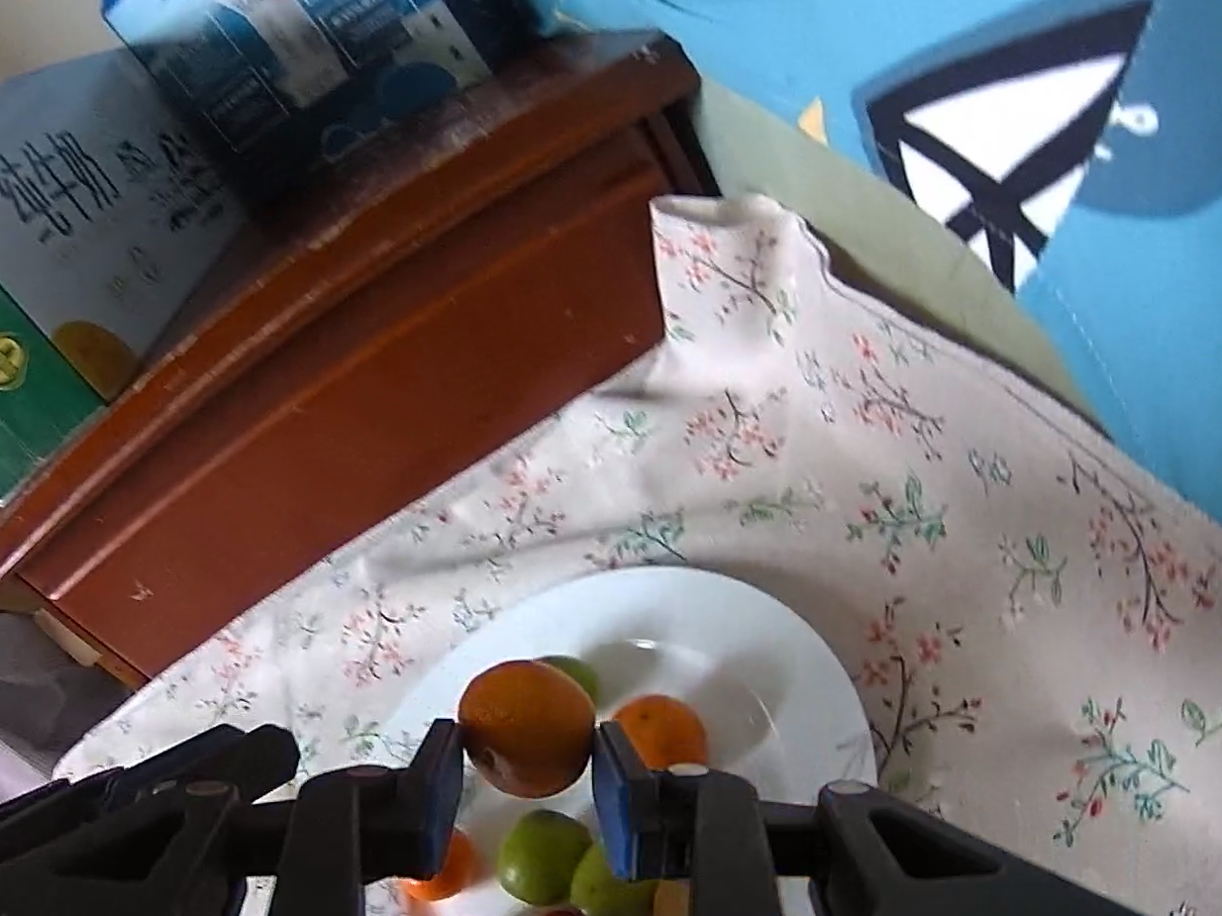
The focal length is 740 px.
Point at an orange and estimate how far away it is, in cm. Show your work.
Position in the image: (529, 727)
Opposite edges: (525, 660), (525, 798)
Apparent span = 798 − 660 = 138 px
Physical span ≈ 2.8 cm
Distance = focal length × physical span / apparent span = 740 × 2.8 / 138 = 15.0 cm
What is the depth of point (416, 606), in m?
0.36
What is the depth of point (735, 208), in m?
0.28
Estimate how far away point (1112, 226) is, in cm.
10.0
